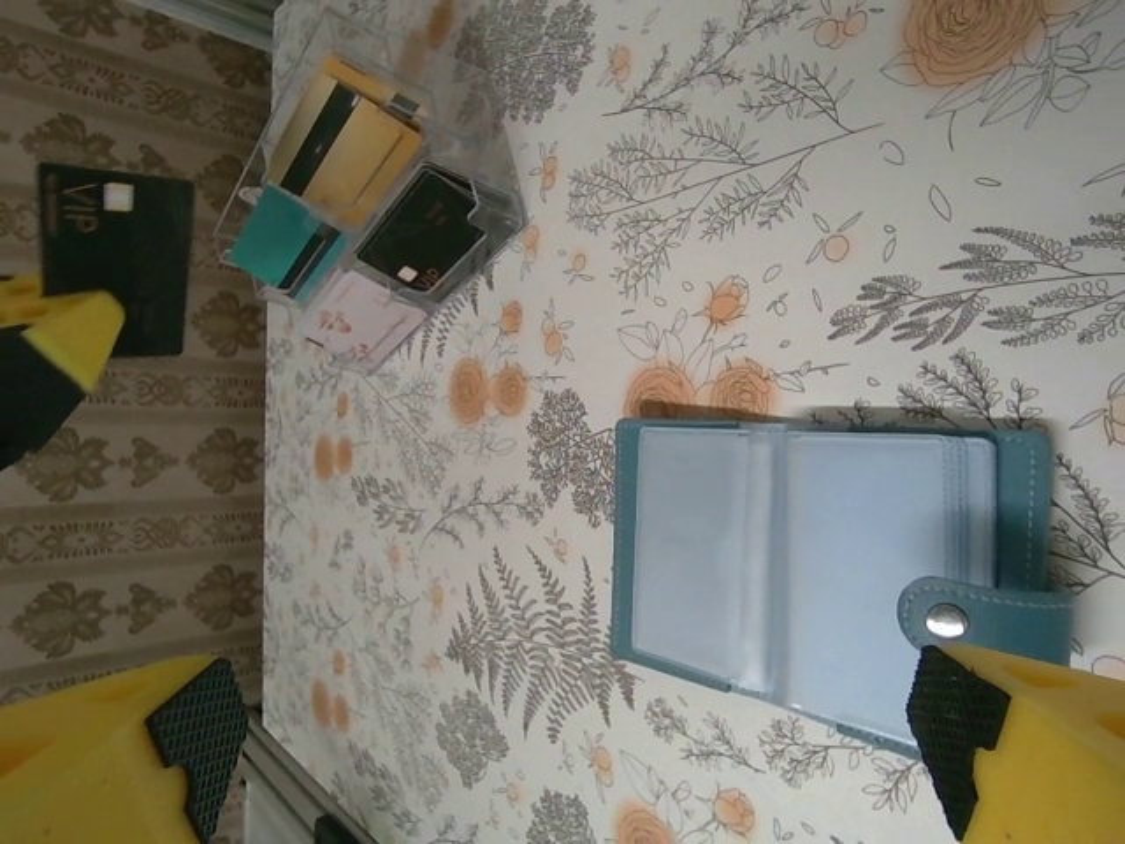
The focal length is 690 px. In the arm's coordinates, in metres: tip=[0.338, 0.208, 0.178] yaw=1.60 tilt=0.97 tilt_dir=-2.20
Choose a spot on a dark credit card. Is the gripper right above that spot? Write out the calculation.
Dark credit card: pixel (115, 254)
Spot straight below the gripper: (953, 578)
Error right in the image: about -0.254 m
Error up in the image: about 0.125 m
Image right, in the arm's axes = (cos(yaw), sin(yaw)) = (cos(1.60), sin(1.60)) = (-0.029, 1.000)
Image up, in the arm's axes = (-sin(yaw), cos(yaw)) = (-1.000, -0.029)
Move = error right * image right + error up * image up = -0.254 * (-0.029, 1.000) + 0.125 * (-1.000, -0.029) = (-0.118, -0.258) m
Target = tip + move = (0.338, 0.208) + (-0.118, -0.258) = (0.220, -0.050) m
Distance to move = sqrt((-0.118)^2 + (-0.258)^2) = 0.284 m
Lined up (within 0.02 m)? 0.284 >= 0.02, so no
